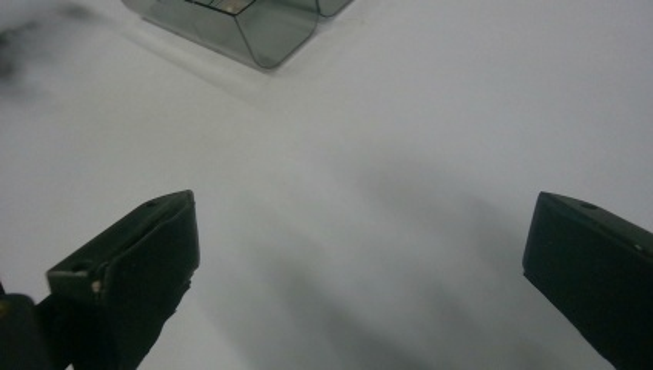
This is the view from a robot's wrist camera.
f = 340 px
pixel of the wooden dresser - not in this picture
farther target (the surface at (x=184, y=43), the surface at (x=476, y=267)) - the surface at (x=184, y=43)
the surface at (x=282, y=179) behind the surface at (x=321, y=247) (depth) - 2.5 cm
